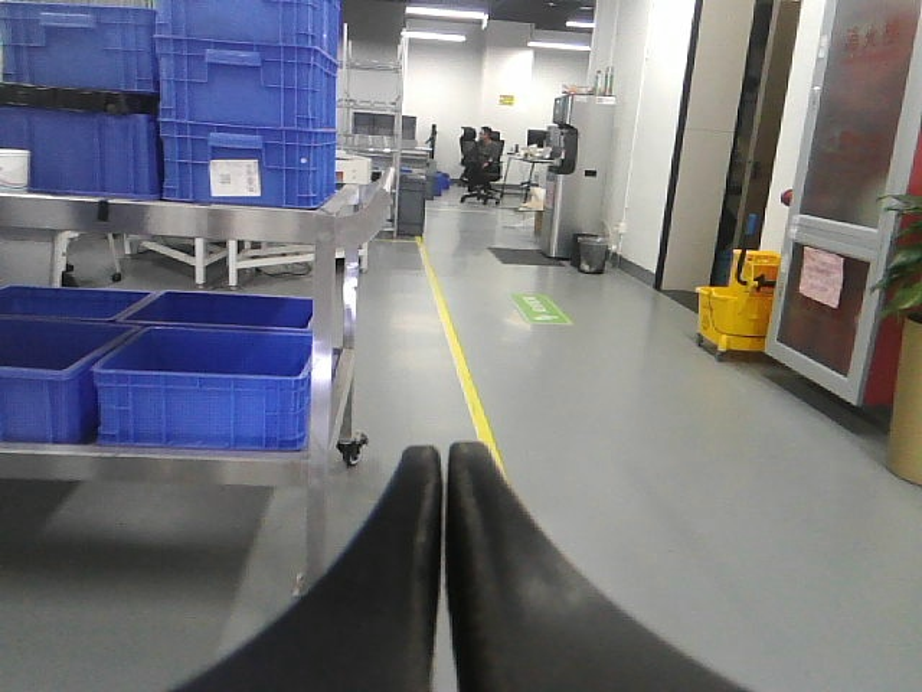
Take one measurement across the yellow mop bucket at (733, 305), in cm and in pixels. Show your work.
True size ≈ 52.3 cm
Edges: (726, 353), (742, 250)
Size in pixels = √((742 − 726)² + (353 − 250)²) = 104 px
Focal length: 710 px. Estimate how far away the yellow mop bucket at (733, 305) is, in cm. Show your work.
Distance from the camera = focal length × true size / size in pixels = 710 × 52.3 / 104 = 357.0 cm
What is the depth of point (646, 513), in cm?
208.3
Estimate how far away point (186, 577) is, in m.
1.631
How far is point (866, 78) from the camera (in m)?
2.767
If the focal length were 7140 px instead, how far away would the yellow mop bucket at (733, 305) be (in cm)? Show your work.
Distance from the camera = focal length × true size / size in pixels = 7140 × 52.3 / 104 = 3590.6 cm
